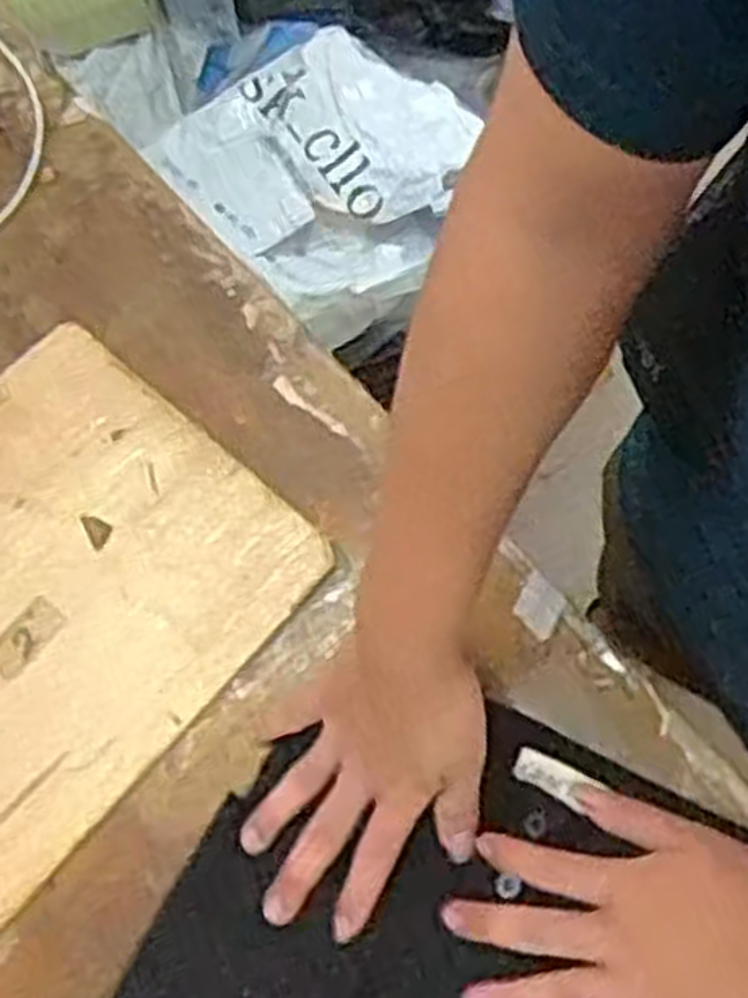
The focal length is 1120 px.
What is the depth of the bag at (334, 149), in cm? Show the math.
Edges: (224, 88), (423, 271)
True size ~ 26.5 cm
Size in pixels = sqrt((423 - 224)**2 + (271 - 88)**2) = 270 px
Depth = focal length * true size / size in pixels = 1120 * 26.5 / 270 = 109.9 cm
